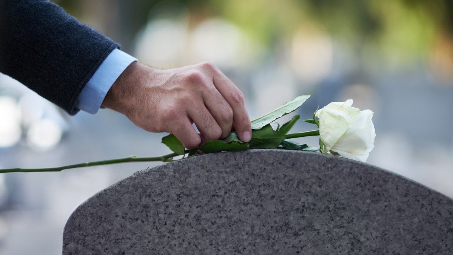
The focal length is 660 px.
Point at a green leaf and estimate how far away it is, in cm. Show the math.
Location: (279, 112)
Opposite edges: (251, 127), (310, 95)
Span in the image = √((310 - 251)² + (127 - 95)²) = 67 px
Real span ≈ 6.5 cm
Depth = focal length · real span / span in the image = 660 · 6.5 / 67 = 64.0 cm
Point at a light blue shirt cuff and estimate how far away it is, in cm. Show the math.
Location: (102, 81)
Opposite edges: (81, 110), (125, 52)
Span in the image = √((125 - 81)² + (110 - 52)²) = 73 px
Real span ≈ 7.2 cm
Depth = focal length · real span / span in the image = 660 · 7.2 / 73 = 65.1 cm
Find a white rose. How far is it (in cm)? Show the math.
Location: (346, 130)
Opposite edges: (323, 107), (369, 153)
Span in the image = √((369 - 323)² + (153 - 107)²) = 65 px
Real span ≈ 5.9 cm
Depth = focal length · real span / span in the image = 660 · 5.9 / 65 = 59.9 cm
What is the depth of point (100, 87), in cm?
66.2
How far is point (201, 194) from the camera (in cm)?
60.8
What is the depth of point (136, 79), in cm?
66.1
